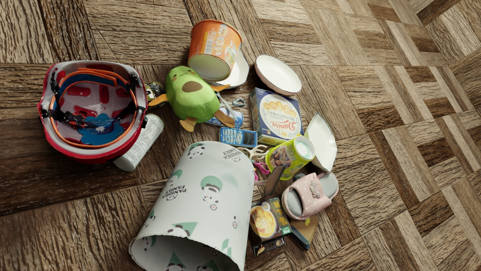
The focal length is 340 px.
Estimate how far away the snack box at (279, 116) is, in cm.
112.5
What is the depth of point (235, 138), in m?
0.990
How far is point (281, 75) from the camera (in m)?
1.185
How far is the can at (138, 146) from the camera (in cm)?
81.3
